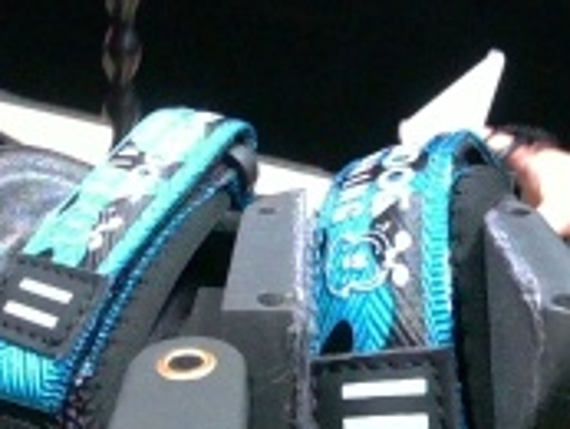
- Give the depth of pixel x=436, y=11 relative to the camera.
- Looks like 1.24 meters.
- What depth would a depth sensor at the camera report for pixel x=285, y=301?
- Estimated at 0.08 meters.
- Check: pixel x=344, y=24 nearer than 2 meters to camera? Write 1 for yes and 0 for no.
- 1
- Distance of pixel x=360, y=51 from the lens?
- It's about 1.31 meters away.
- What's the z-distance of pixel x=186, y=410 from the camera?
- 0.07 meters, roughly.
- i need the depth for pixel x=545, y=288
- About 0.08 meters.
